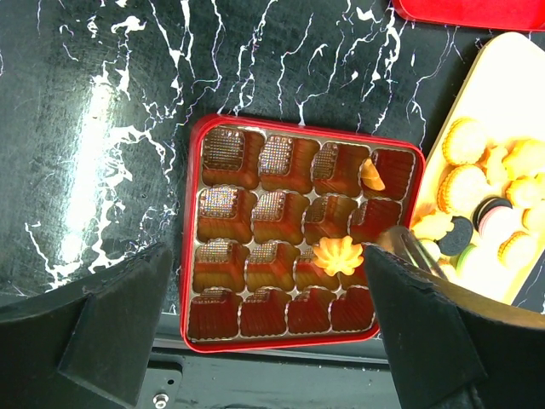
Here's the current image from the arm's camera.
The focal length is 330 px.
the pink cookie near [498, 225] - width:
4.7 cm
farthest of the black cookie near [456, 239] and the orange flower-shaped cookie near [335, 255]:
the black cookie
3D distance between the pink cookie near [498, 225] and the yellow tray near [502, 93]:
14.0 cm
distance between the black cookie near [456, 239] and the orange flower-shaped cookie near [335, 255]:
17.1 cm
